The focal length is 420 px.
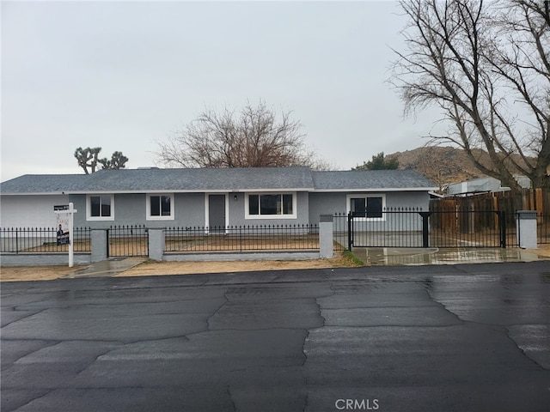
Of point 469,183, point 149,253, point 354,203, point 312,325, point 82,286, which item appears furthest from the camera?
point 469,183

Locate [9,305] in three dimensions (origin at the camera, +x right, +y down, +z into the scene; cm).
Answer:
(-553, 208, 868)

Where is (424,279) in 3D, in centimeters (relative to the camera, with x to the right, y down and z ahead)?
(355, 175, 995)

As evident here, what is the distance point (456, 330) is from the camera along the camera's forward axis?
5.85 m

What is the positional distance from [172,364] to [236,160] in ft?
103

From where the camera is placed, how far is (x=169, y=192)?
22.5 metres

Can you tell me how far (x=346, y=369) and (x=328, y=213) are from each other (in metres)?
19.1

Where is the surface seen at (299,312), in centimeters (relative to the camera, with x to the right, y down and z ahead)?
(42, 182, 715)

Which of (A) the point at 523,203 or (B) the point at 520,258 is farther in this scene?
(A) the point at 523,203

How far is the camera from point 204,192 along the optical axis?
22703 millimetres

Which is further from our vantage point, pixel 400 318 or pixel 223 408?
pixel 400 318

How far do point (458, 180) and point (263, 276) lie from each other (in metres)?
67.1

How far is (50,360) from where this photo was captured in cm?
518

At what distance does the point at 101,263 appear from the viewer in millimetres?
14328

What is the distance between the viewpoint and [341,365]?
4.68 m

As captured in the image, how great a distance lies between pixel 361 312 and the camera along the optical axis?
7.06 m

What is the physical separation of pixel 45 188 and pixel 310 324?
22709 mm

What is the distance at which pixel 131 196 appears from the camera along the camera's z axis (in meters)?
23.1

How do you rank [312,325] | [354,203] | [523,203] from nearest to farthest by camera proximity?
[312,325] → [523,203] → [354,203]

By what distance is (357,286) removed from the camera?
9422 mm

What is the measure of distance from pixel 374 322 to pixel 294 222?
53.0 feet

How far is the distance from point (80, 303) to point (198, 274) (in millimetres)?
3925
